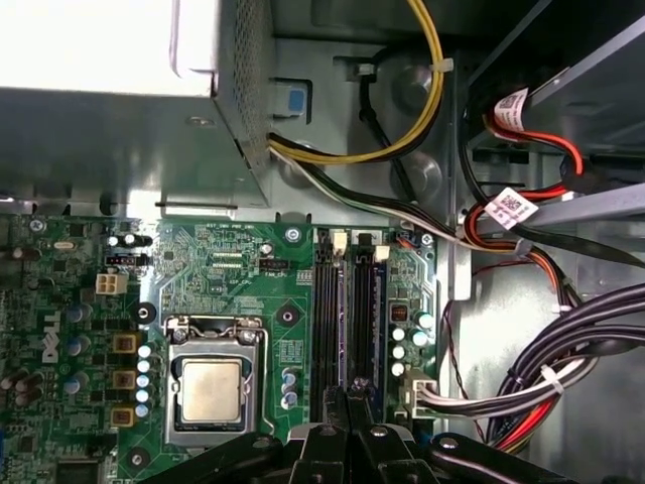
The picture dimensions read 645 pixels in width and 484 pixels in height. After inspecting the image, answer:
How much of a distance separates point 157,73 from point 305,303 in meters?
0.156

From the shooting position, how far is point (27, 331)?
0.204 metres

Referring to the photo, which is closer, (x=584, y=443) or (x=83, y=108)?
(x=83, y=108)

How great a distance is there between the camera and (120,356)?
0.206 metres

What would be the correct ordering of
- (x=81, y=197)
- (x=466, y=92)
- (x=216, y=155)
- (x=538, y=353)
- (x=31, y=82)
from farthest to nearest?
(x=466, y=92) → (x=81, y=197) → (x=538, y=353) → (x=216, y=155) → (x=31, y=82)

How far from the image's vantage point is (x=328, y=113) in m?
0.230

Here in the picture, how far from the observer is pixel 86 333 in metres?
0.206

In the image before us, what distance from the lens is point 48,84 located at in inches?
2.81

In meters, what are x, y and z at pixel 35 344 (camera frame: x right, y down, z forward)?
(-0.148, 0.050, 0.204)

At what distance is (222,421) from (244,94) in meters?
0.164

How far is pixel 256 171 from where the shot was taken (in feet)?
0.480

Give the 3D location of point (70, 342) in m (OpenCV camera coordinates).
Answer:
(-0.130, 0.049, 0.204)

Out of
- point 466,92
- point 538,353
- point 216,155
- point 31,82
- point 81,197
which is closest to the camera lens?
point 31,82

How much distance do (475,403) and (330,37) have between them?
0.207 m

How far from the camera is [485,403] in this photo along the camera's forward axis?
0.170 metres

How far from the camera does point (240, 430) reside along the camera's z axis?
0.669 ft

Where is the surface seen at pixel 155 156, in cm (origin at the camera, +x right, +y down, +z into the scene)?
(-4.9, -2.7, 11.9)

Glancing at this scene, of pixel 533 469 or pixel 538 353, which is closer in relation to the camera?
pixel 533 469

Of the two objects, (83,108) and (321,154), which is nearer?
(83,108)

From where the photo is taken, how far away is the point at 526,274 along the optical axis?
0.239 m

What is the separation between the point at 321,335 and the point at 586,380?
0.169 m

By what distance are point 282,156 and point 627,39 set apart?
14.2 cm

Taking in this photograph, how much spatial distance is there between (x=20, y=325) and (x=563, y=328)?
0.260 meters
